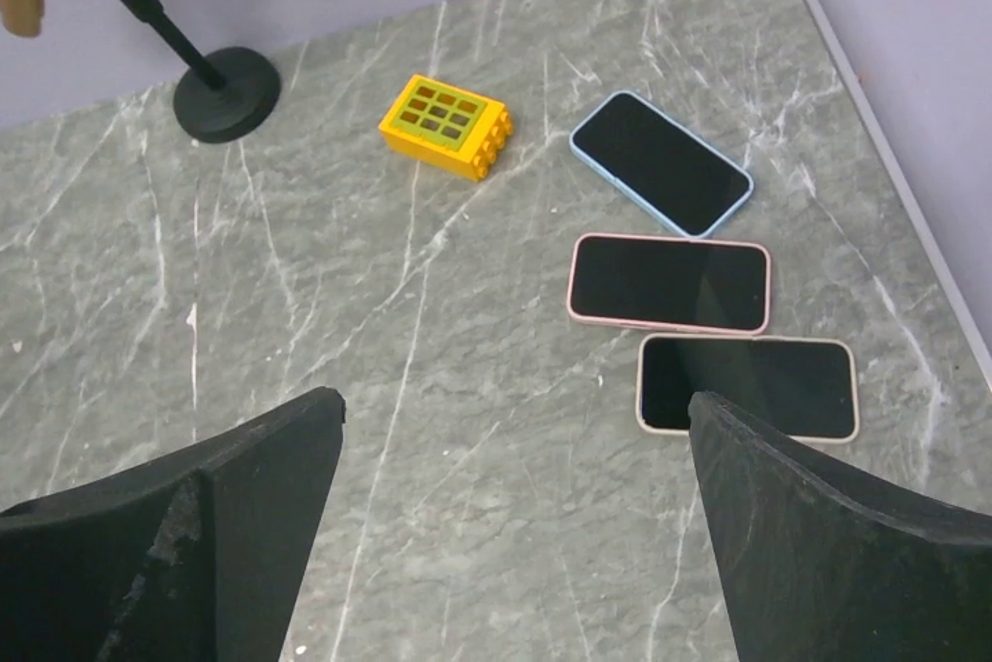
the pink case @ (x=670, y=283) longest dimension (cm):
15.0
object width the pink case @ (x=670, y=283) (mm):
75
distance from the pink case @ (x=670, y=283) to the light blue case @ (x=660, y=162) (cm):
10.9
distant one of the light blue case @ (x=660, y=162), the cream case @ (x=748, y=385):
light blue case
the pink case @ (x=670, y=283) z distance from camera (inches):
18.1
